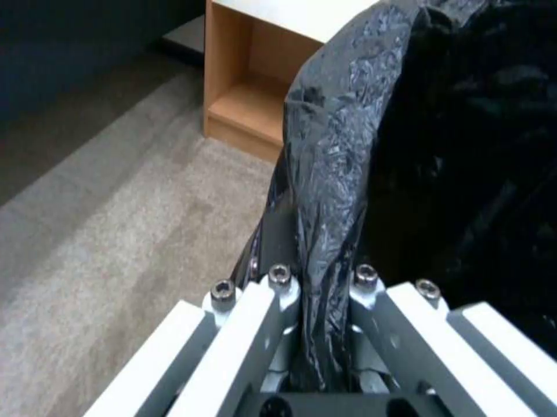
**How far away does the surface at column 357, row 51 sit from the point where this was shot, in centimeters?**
12.3 centimeters

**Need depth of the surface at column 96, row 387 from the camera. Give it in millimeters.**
397 millimeters

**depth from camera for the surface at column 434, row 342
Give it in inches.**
2.7 inches

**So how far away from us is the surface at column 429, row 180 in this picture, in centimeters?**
20.4 centimeters

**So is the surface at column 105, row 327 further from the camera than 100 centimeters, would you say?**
no

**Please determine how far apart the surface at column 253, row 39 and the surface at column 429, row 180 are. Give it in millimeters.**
873 millimeters

